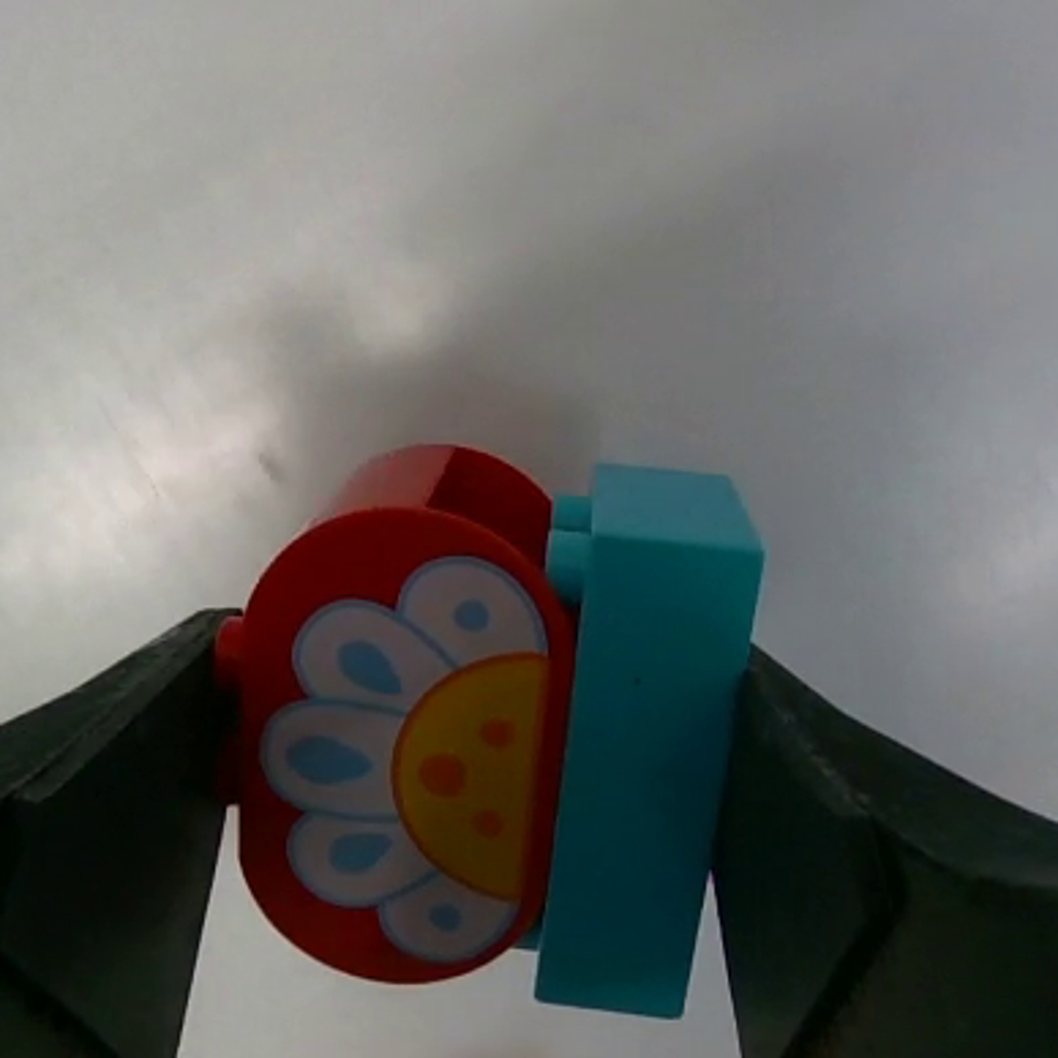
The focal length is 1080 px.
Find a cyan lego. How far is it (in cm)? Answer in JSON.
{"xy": [658, 552], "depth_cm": 11.6}
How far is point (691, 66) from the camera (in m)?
0.153
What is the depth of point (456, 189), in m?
0.157
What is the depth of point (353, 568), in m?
0.119
